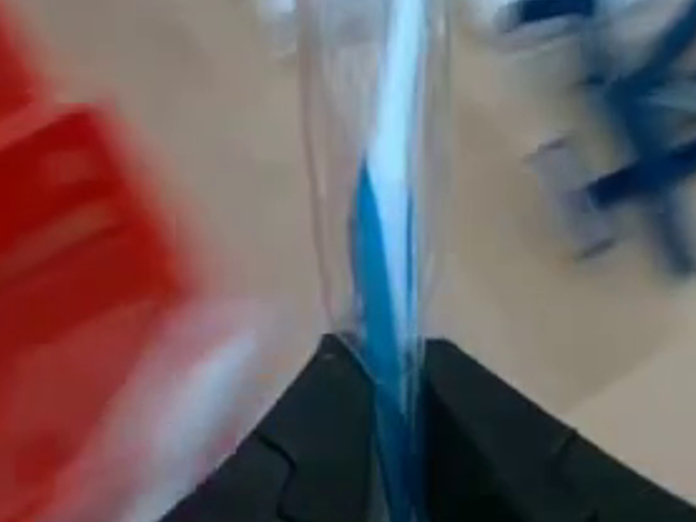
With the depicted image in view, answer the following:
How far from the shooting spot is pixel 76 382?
0.861ft

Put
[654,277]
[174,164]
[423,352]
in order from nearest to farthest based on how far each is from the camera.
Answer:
[423,352] → [654,277] → [174,164]

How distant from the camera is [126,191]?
254 mm

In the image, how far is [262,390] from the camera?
26.1cm

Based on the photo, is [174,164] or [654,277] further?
[174,164]

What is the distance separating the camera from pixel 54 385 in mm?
262

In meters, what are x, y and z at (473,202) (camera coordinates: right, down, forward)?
(0.044, -0.021, 0.292)

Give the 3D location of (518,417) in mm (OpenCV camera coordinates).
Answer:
(16, 15, 81)

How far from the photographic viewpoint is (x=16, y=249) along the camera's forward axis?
0.276 metres

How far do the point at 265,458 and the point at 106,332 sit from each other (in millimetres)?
214

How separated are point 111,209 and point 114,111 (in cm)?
6.5

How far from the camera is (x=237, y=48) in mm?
339

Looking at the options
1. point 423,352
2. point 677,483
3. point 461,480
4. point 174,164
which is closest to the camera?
point 461,480

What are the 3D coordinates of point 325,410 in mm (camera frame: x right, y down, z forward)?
(-2, 15, 81)

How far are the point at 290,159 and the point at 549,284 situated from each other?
4.13 inches

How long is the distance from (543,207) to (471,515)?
0.226 m

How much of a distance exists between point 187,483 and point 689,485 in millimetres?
145

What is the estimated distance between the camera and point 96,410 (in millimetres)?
257

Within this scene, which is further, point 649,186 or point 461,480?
point 649,186

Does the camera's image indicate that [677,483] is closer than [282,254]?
Yes

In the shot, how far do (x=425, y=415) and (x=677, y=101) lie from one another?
254 millimetres

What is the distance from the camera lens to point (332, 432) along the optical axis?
0.076 meters

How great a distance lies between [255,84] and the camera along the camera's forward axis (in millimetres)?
327
